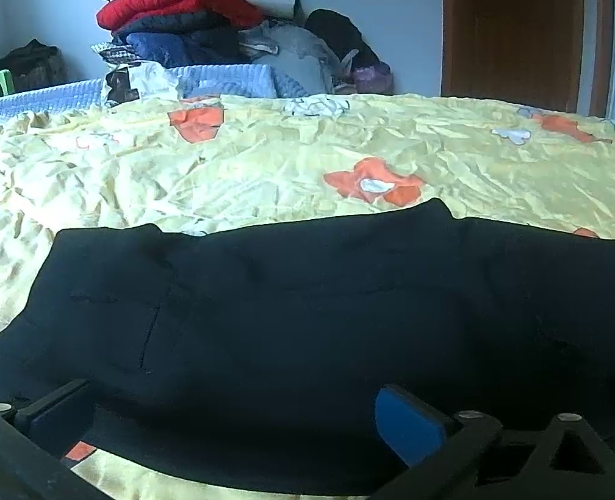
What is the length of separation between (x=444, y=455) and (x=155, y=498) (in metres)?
0.130

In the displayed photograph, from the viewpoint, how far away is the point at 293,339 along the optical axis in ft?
0.748

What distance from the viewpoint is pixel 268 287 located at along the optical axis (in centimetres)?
26.5

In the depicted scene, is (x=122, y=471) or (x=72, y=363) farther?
(x=72, y=363)

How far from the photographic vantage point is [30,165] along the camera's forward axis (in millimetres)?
489

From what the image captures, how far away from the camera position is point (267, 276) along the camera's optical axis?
0.274 m

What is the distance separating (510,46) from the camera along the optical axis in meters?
2.180

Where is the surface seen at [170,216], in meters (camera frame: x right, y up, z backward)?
(-0.111, 0.028, -0.359)

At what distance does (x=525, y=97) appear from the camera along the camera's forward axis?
2301mm

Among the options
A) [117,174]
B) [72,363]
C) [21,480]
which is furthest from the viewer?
[117,174]

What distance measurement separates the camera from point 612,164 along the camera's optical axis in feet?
1.601

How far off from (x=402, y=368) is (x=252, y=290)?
10.0 cm

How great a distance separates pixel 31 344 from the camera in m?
0.202

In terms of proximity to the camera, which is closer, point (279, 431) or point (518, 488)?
point (518, 488)

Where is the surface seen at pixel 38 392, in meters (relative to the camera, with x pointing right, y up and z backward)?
(-0.123, -0.066, -0.175)

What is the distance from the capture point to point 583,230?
0.349 meters

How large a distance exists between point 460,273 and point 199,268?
163 mm

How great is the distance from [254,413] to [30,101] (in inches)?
44.54

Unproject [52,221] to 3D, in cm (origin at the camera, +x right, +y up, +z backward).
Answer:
(-22.4, 2.8, -35.7)

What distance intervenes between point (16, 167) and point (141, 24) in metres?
1.450

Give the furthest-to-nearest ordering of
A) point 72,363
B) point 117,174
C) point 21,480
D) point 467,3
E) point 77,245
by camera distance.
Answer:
point 467,3 > point 117,174 > point 77,245 > point 72,363 > point 21,480

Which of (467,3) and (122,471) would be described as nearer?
(122,471)

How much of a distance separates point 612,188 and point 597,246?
21.4 centimetres
